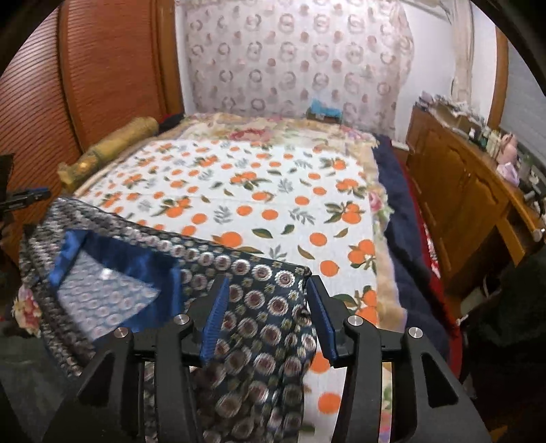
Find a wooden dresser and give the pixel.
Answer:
[460, 191]

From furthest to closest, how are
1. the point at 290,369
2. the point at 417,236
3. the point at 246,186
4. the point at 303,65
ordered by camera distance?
the point at 303,65
the point at 417,236
the point at 246,186
the point at 290,369

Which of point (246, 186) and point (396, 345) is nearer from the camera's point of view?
point (396, 345)

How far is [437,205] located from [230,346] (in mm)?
1610

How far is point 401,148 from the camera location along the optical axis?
169.8cm

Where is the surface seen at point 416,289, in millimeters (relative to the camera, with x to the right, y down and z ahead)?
(405, 176, 445)

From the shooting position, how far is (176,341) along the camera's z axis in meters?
0.060

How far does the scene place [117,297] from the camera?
17.2cm

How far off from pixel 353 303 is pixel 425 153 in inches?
72.31

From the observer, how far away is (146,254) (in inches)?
8.02

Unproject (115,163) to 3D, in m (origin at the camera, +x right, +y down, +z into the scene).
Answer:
(-0.378, -0.154, 0.401)

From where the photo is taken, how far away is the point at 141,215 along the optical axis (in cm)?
27.8

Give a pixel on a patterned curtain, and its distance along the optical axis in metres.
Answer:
[289, 61], 1.543 metres

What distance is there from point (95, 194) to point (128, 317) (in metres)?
0.325

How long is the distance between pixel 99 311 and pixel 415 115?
2408mm

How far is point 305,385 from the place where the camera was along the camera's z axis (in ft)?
0.432

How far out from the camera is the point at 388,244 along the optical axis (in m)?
0.575

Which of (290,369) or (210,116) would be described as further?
(210,116)

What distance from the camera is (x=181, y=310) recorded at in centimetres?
16.4
